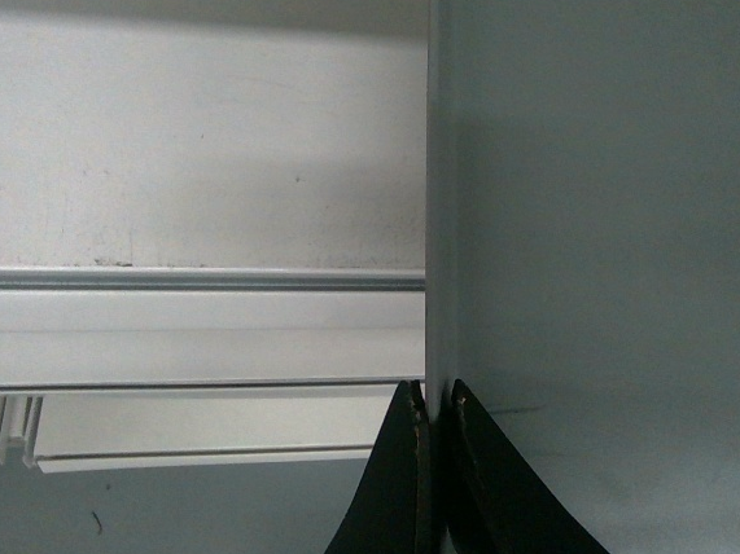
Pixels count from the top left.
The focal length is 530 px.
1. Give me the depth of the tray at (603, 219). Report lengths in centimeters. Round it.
11 cm
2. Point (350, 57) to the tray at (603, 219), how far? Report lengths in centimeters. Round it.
18 cm
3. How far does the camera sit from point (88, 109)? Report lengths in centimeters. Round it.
23 cm
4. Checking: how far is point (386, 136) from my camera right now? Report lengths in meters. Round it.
0.24 m
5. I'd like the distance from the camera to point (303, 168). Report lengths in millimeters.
233 mm
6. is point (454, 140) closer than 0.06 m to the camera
No
